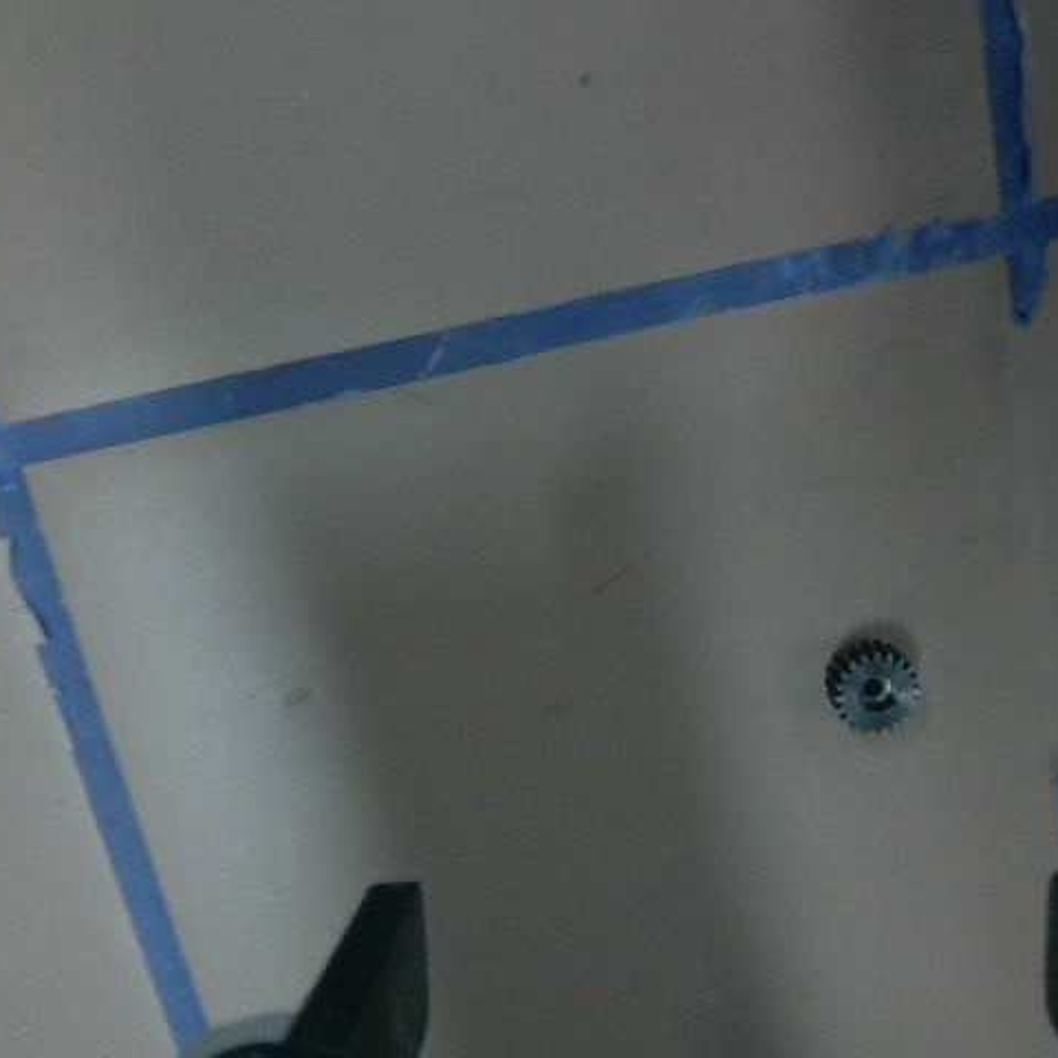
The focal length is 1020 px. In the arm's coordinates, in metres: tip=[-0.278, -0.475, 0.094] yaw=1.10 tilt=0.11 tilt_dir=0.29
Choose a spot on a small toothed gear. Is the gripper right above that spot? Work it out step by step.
Small toothed gear: pixel (871, 682)
Spot straight below the gripper: (672, 687)
Error right in the picture ≈ 0.049 m
Error up in the picture ≈ 0.000 m
Picture right, in the arm's axes = (cos(yaw), sin(yaw)) = (cos(1.10), sin(1.10)) = (0.454, 0.891)
Picture up, in the arm's axes = (-sin(yaw), cos(yaw)) = (-0.891, 0.454)
Move = error right * picture right + error up * picture up = 0.049 * (0.454, 0.891) + 0.000 * (-0.891, 0.454) = (0.022, 0.044) m
Goal = tip + move = (-0.278, -0.475) + (0.022, 0.044) = (-0.256, -0.431) m
Distance to move = sqrt(0.022^2 + 0.044^2) = 0.049 m
Lined up (within 0.02 m)? 0.049 >= 0.02, so no
